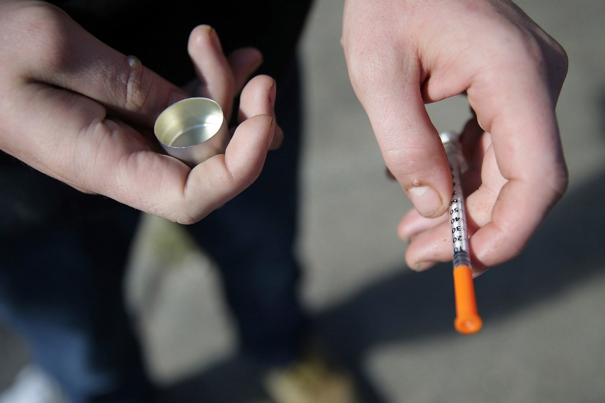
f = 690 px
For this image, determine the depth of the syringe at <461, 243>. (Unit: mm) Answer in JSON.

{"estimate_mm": 258}

